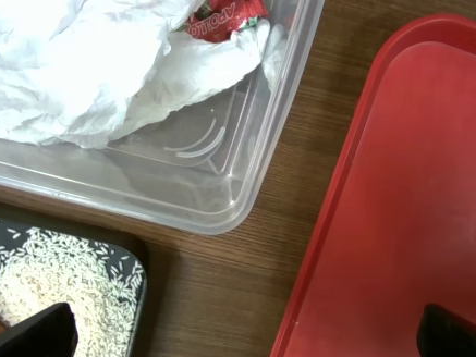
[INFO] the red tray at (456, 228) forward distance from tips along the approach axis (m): 0.163
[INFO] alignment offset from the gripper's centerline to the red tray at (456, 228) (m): right 0.160, down 0.069
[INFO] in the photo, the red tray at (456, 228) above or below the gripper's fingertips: above
